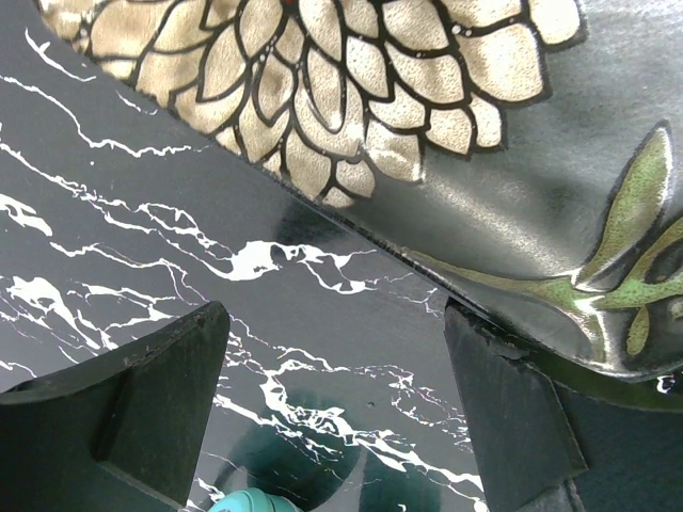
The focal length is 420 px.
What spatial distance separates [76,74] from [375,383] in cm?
16.6

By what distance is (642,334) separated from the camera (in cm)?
10.4

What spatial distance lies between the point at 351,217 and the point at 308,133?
0.03 metres

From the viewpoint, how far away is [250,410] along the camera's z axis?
222mm

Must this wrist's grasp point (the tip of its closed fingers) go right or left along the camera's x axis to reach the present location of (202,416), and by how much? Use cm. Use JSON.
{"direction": "left", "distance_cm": 4.0}

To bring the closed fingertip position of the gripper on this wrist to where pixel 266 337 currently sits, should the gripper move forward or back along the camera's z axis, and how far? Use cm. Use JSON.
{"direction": "forward", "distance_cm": 3.8}

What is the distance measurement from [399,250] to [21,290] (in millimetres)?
218

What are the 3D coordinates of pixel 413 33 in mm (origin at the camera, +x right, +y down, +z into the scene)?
(17, -53, 97)

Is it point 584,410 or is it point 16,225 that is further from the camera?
point 16,225

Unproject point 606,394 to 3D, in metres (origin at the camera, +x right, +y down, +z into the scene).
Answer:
(0.046, 0.024, 0.072)

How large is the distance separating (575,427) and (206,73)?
5.18 inches

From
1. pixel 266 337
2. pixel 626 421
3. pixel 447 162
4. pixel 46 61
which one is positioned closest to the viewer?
pixel 626 421

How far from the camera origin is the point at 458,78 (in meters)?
0.10

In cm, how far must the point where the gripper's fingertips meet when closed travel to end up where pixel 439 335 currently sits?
4.1

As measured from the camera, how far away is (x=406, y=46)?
0.10 m

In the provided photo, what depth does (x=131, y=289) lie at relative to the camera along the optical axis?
198 millimetres

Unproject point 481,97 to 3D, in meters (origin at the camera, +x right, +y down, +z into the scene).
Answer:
(0.033, -0.039, 0.099)

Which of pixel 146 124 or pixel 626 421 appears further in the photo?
pixel 146 124

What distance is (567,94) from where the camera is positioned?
0.304 feet

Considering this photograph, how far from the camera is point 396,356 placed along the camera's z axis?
171 millimetres

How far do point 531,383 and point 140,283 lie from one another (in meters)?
0.17

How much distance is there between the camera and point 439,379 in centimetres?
17.1

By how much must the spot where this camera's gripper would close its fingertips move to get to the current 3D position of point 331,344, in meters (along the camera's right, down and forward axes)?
(-0.003, 0.017, 0.028)

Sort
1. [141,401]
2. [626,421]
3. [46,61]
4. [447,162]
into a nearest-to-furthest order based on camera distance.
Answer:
[626,421], [141,401], [447,162], [46,61]

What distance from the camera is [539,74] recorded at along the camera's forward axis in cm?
9.3

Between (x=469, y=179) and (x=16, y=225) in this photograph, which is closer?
(x=469, y=179)
